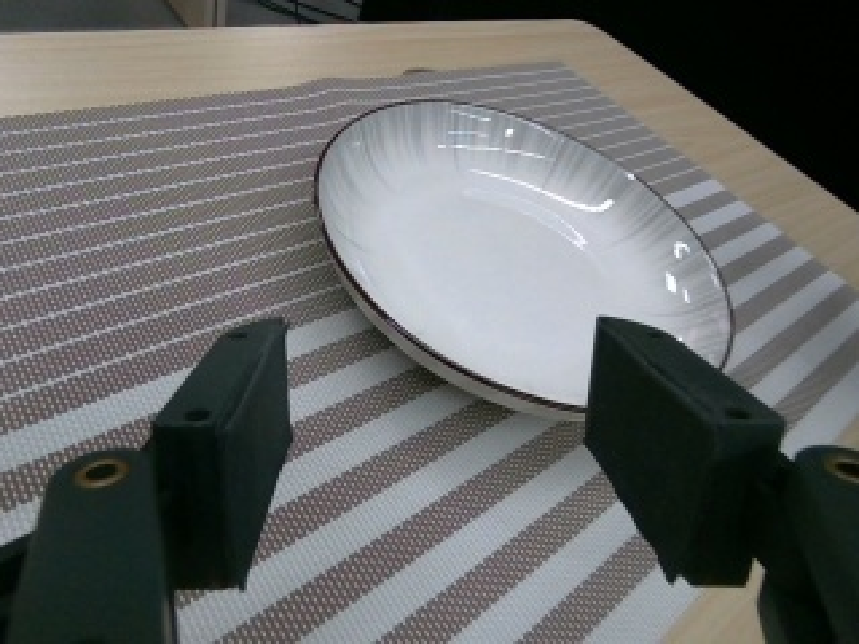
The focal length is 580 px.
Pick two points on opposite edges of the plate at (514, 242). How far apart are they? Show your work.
True size ~ 17.4 cm
Opposite edges: (320, 165), (724, 367)
Size in pixels = sqrt((724 - 320)**2 + (367 - 165)**2) = 452 px
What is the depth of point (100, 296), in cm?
20.6
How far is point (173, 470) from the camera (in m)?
0.07
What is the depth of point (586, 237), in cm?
29.6
